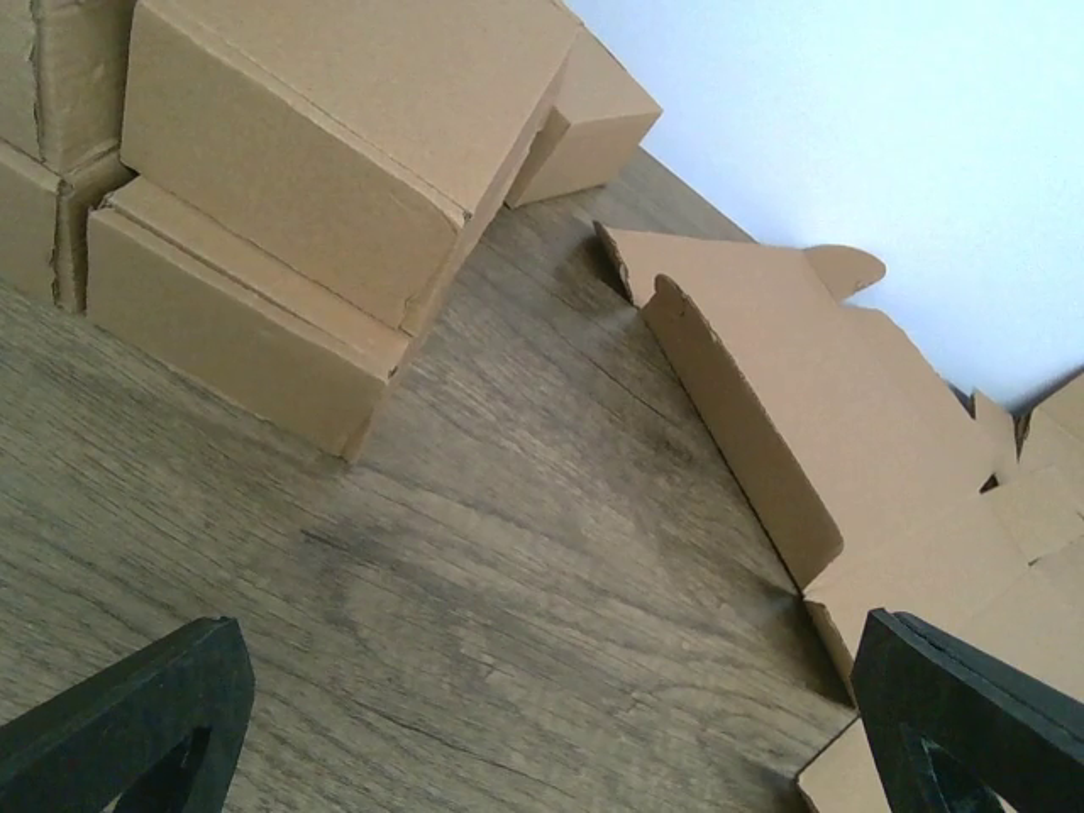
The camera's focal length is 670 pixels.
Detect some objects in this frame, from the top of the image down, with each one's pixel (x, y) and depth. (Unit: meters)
1. brown cardboard box: [63, 63], 0.157 m
2. brown cardboard box: [600, 116], 0.357 m
3. brown cardboard box: [366, 148], 0.171 m
4. brown cardboard box: [43, 214], 0.182 m
5. brown cardboard box: [166, 280], 0.190 m
6. brown cardboard box: [832, 425], 0.436 m
7. unfolded cardboard box: [873, 485], 0.421 m

